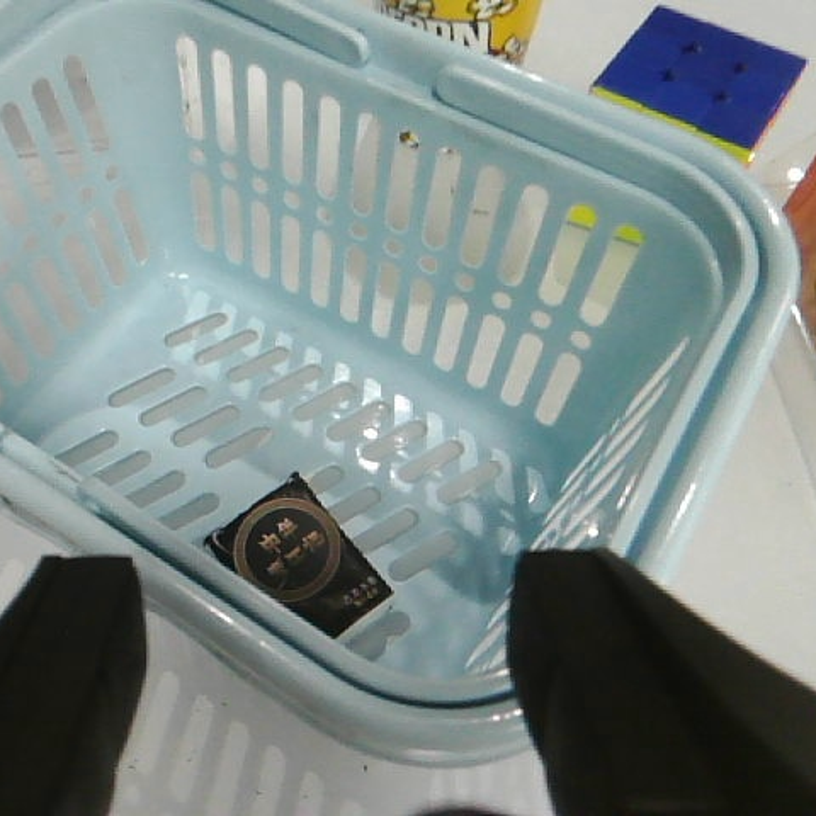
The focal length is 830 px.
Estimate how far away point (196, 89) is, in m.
0.394
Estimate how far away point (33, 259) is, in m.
0.398
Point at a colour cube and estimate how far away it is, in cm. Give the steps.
Position in the image: (696, 77)
Edges: (628, 43), (779, 112)
Size in pixels = √((779 - 628)² + (112 - 43)²) = 166 px
Actual size ≈ 8.8 cm
Depth = focal length · actual size / size in pixels = 830 · 8.8 / 166 = 44.0 cm
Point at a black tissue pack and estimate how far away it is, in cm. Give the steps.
Position in the image: (300, 551)
Edges: (251, 507), (349, 627)
Size in pixels = √((349 - 251)² + (627 - 507)²) = 155 px
Actual size ≈ 6.9 cm
Depth = focal length · actual size / size in pixels = 830 · 6.9 / 155 = 36.9 cm
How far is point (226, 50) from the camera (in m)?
0.361
